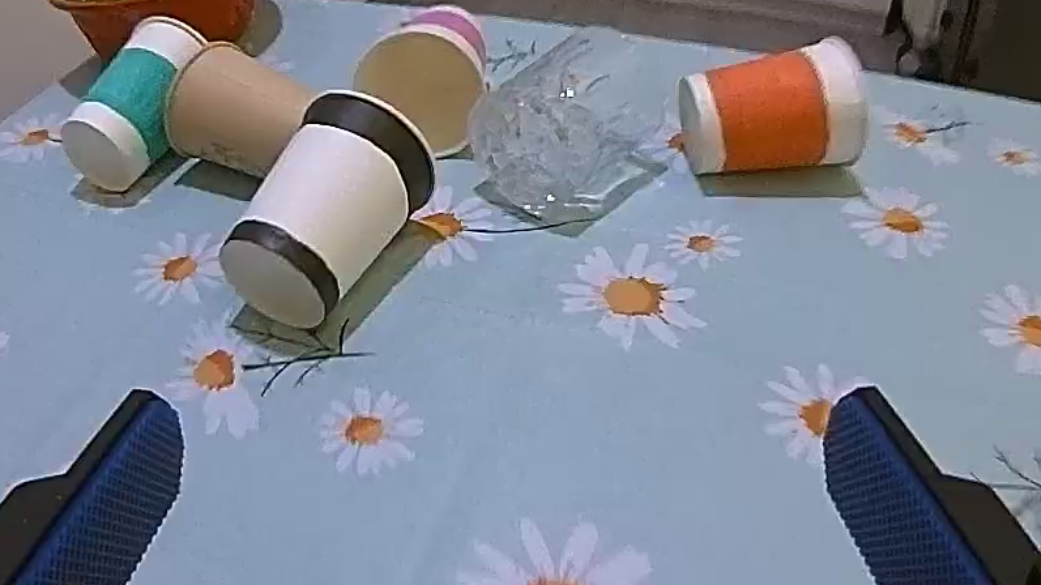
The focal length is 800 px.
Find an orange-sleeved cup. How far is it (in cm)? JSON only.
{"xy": [776, 106], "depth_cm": 39.8}
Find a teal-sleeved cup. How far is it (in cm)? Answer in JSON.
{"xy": [129, 103], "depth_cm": 41.9}
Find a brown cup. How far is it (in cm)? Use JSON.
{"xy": [234, 110], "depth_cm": 41.3}
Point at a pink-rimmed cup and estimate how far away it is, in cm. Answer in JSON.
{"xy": [426, 77], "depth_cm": 43.6}
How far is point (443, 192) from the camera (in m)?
0.430
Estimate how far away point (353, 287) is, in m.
0.368
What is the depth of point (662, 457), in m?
0.285
